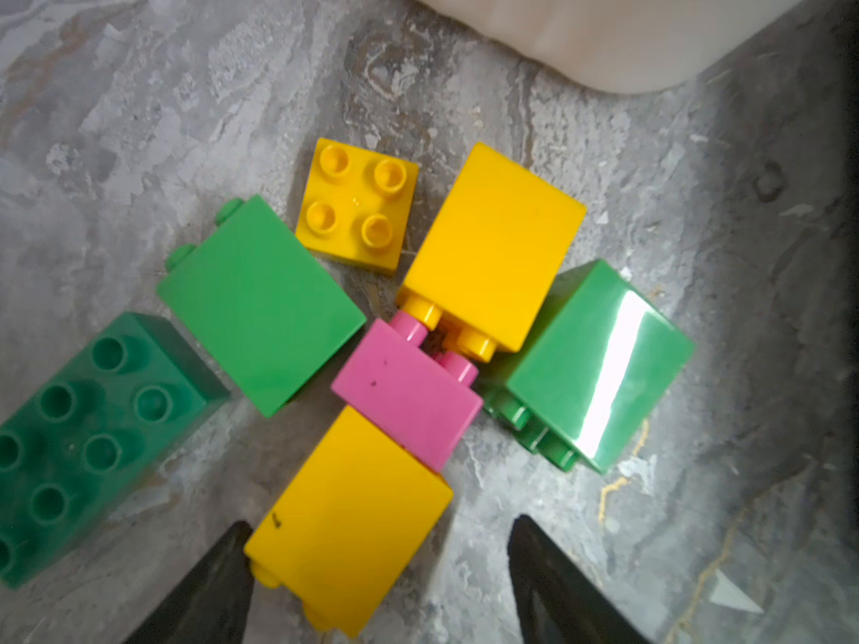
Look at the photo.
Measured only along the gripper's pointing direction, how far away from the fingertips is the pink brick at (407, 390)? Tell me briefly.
0.3 inches more.
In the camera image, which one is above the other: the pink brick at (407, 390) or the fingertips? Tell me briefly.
In the camera image, the pink brick at (407, 390) is above the fingertips.
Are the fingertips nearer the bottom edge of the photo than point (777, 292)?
Yes.
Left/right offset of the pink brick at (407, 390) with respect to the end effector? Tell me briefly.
Roughly 0.3 inches to the right.
